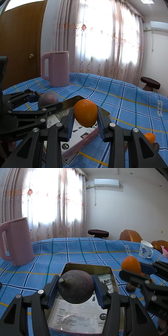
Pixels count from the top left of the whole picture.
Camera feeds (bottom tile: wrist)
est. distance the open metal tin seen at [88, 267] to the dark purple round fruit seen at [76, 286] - 0.169 m
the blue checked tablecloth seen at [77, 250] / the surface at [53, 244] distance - 0.142 m
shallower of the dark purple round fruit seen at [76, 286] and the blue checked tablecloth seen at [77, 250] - the dark purple round fruit
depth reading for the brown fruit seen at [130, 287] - 0.193 m
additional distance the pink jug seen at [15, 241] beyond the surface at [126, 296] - 0.165 m
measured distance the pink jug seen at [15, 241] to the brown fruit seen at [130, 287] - 0.455 m
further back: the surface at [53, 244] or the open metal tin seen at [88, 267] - the surface at [53, 244]
